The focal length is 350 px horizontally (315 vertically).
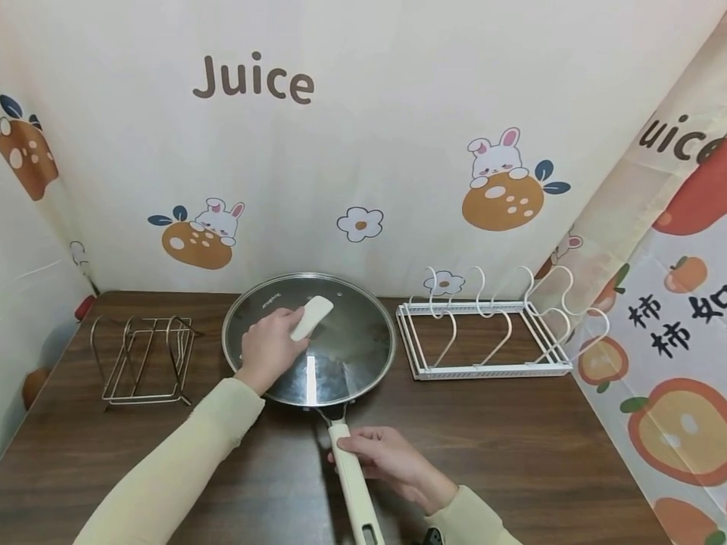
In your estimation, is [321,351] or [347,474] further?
[321,351]

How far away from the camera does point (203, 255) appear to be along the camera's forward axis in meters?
0.663

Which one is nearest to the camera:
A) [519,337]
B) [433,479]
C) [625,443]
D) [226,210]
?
[433,479]

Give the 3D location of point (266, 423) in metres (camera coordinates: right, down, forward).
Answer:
(-0.166, 0.287, 0.587)

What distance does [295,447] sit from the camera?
568mm

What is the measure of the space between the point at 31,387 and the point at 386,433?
0.621m

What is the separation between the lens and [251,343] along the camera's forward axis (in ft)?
1.577

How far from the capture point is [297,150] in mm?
529

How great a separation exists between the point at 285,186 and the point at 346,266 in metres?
0.235

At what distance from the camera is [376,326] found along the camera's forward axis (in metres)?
0.790

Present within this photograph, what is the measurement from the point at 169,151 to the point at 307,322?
1.161 ft

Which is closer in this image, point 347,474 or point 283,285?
point 347,474

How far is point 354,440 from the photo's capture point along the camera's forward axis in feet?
1.565

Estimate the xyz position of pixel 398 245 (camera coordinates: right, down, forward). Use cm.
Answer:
(6.7, -6.0, 71.3)

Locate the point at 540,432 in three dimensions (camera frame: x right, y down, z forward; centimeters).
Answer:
(31.2, 31.7, 66.0)

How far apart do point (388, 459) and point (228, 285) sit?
0.505m

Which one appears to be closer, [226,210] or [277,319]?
[277,319]

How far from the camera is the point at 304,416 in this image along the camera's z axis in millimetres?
611

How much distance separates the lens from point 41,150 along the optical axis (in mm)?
522

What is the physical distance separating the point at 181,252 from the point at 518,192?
63.1 cm

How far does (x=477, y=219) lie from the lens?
0.688 metres

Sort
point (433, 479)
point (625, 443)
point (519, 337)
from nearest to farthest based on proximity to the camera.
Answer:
point (433, 479) → point (625, 443) → point (519, 337)

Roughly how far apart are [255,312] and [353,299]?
20.8 centimetres
